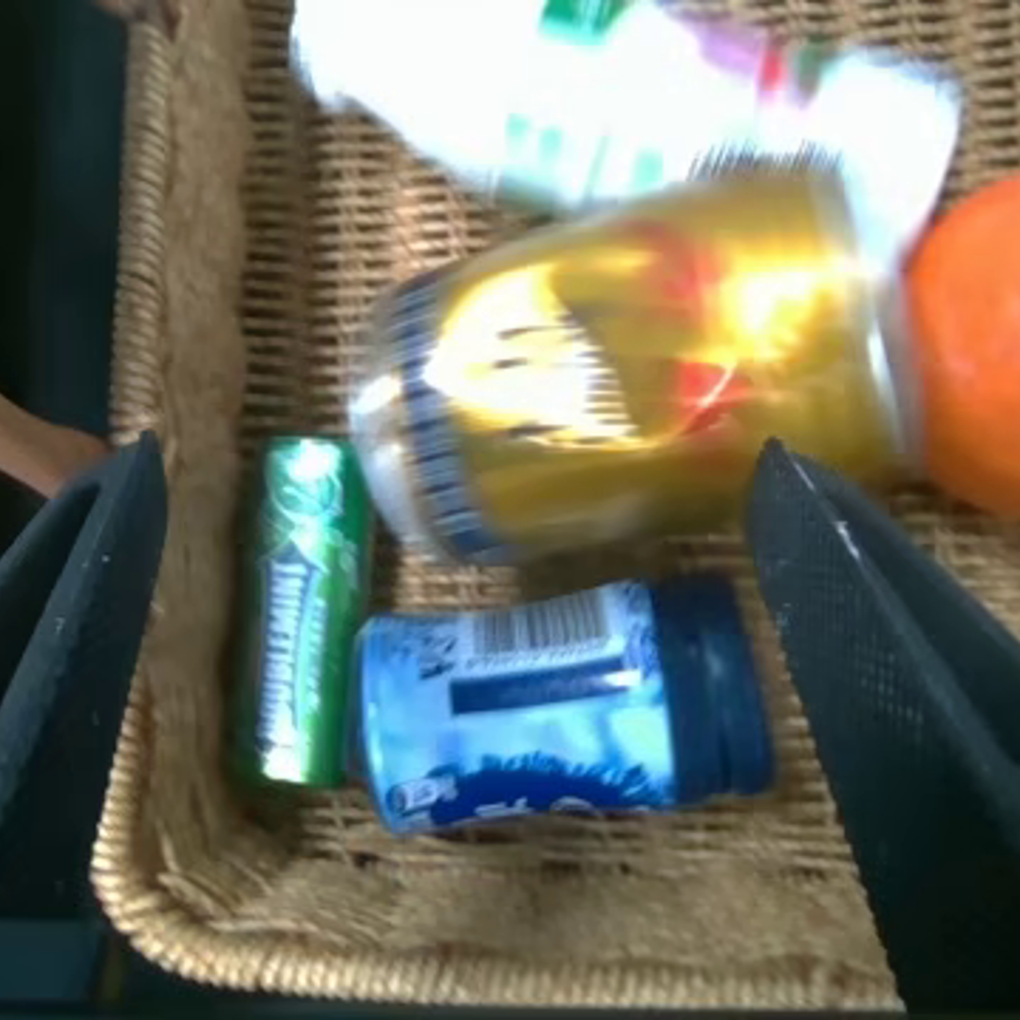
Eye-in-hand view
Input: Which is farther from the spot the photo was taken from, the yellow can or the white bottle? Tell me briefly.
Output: Probably the white bottle.
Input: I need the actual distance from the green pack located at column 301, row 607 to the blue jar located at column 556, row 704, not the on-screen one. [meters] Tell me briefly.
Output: roughly 0.068 m
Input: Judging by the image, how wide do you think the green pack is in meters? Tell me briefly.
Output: Around 0.030 m across.
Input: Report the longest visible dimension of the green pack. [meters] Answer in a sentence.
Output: It comes to about 0.084 m.
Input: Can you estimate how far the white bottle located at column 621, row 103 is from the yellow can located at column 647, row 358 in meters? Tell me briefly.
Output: Around 0.065 m, point to point.
